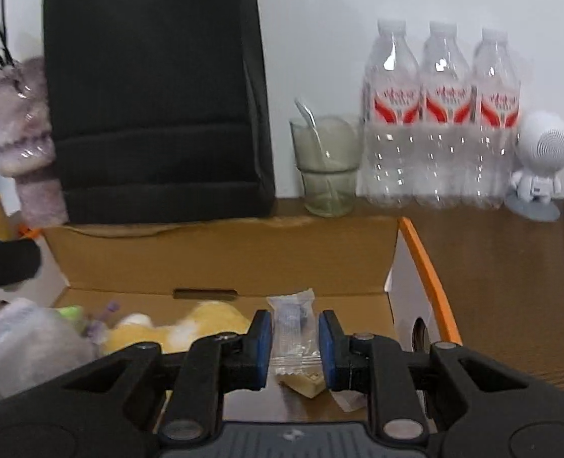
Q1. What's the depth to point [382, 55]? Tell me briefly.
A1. Close to 384 mm.

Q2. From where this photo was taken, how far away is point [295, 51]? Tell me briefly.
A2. About 428 mm.

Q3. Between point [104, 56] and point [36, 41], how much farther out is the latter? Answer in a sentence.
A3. That's about 99 mm.

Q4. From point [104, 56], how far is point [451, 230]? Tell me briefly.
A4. Just about 435 mm.

